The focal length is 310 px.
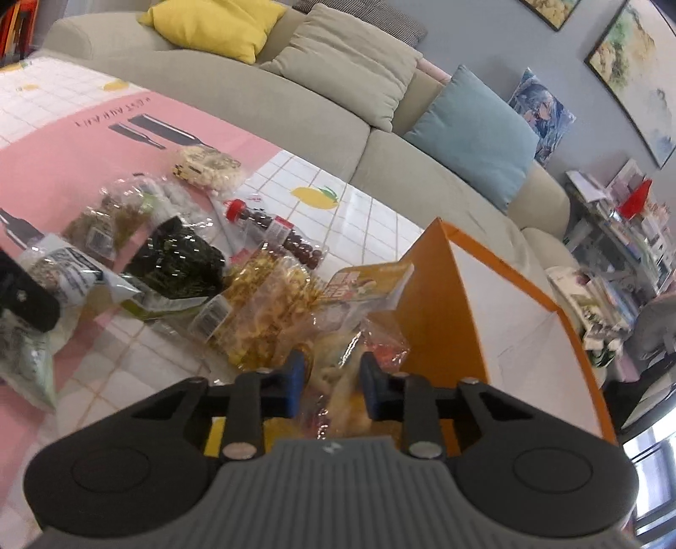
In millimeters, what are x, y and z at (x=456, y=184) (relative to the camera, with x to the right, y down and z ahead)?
(362, -296, 859)

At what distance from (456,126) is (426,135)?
4.77 inches

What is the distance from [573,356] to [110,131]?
25.02 inches

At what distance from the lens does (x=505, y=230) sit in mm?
836

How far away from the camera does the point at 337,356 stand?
141 mm

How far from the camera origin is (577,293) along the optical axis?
0.828m

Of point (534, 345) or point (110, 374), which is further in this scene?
point (534, 345)

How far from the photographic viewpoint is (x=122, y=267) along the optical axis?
21.3 cm

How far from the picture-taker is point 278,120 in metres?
0.577

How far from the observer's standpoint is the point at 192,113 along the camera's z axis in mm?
444

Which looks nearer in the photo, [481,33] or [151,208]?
[151,208]

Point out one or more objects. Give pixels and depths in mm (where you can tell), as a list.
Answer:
- beige sofa (295, 110): 646 mm
- cluttered shelf (625, 237)
- open orange box (499, 304): 320 mm

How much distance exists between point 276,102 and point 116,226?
572 mm

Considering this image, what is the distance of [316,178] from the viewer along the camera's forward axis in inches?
18.70

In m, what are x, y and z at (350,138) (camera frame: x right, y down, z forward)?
(0.042, -0.355, 0.714)

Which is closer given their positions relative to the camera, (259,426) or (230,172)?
(259,426)

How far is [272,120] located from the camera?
0.562 metres

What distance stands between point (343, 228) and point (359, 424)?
31.4cm
